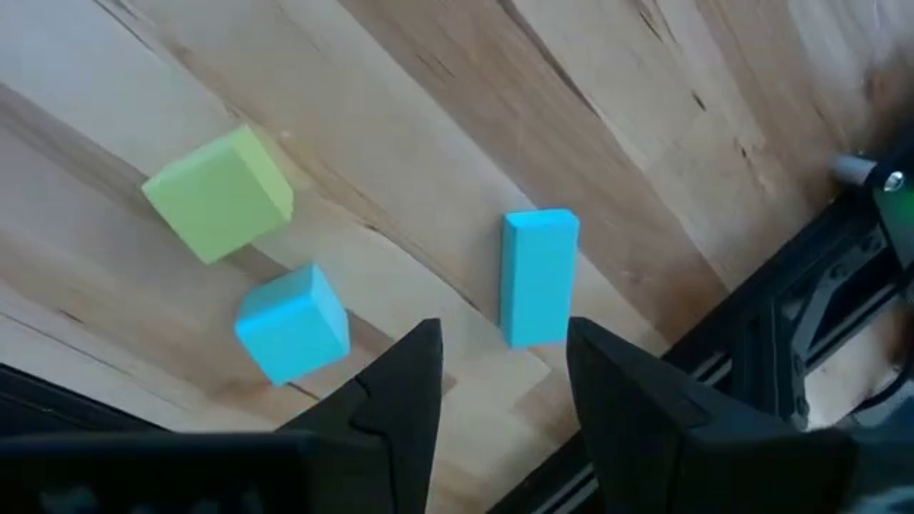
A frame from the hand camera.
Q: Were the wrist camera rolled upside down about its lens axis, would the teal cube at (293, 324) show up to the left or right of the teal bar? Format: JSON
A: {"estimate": "right"}
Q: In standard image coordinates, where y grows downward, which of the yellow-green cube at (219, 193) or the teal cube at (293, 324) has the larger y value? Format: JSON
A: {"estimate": "the teal cube"}
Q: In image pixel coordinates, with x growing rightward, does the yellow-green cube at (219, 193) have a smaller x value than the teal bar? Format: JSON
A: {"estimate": "yes"}
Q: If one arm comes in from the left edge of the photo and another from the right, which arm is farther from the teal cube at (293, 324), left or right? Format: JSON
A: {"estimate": "right"}
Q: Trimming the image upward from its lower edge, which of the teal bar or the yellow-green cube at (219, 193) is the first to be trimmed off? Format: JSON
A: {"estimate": "the teal bar"}
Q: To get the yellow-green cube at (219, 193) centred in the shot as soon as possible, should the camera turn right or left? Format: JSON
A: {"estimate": "left"}
